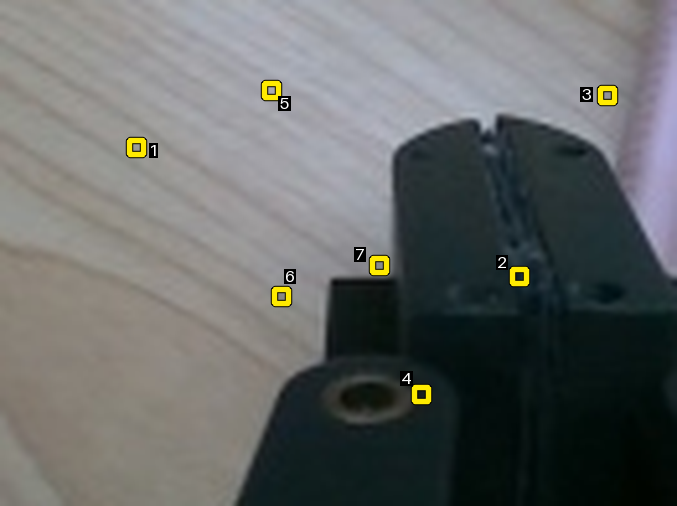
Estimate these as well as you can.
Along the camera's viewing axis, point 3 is 5 in out.
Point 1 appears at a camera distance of 5 in.
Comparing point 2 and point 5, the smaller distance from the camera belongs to point 2.
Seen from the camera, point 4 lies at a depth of 3 in.
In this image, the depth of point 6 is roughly 5 in.
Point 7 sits 5 in from the camera.
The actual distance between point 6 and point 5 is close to 1 in.
